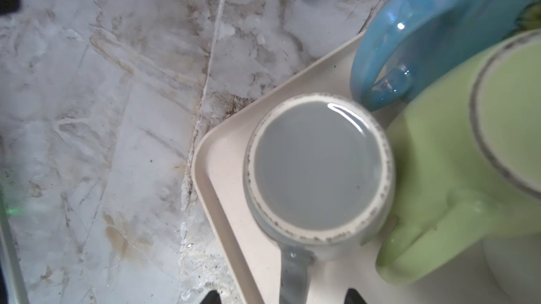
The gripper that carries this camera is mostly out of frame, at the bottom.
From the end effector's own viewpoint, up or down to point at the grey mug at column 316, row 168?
Move up in the image.

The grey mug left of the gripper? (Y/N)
N

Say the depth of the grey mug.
That's 8 centimeters.

